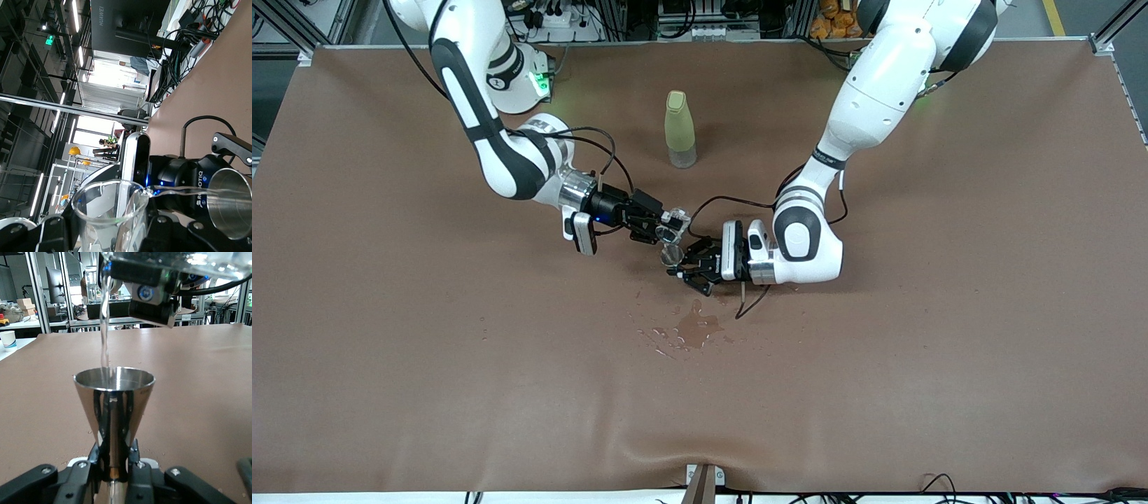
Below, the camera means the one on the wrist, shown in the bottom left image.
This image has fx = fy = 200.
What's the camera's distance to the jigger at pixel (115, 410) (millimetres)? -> about 103 mm
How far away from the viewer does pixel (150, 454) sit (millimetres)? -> about 292 mm
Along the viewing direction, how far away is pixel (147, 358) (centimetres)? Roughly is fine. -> about 70 cm
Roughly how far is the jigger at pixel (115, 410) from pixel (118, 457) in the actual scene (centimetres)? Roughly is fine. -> about 4 cm
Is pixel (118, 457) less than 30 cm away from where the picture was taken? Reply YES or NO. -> YES
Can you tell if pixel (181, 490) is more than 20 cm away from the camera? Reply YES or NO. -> NO
